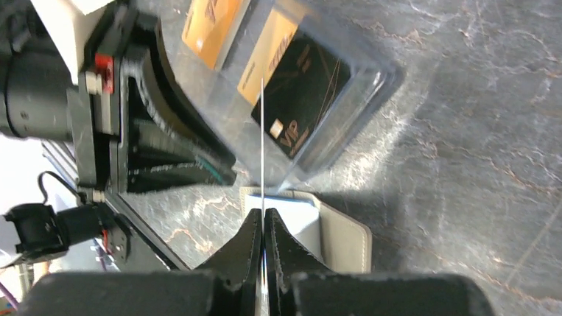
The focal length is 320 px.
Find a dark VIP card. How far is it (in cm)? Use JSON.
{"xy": [311, 76], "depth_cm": 21.3}
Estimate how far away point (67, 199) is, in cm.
66.2
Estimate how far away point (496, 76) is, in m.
0.165
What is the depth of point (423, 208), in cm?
20.4
